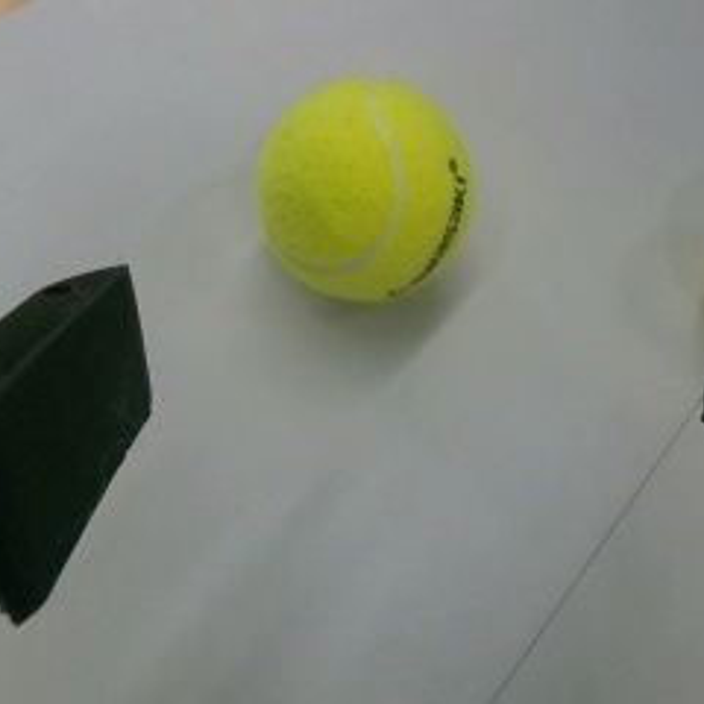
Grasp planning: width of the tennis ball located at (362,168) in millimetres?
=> 61 millimeters
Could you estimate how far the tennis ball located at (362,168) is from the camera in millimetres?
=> 166 millimeters
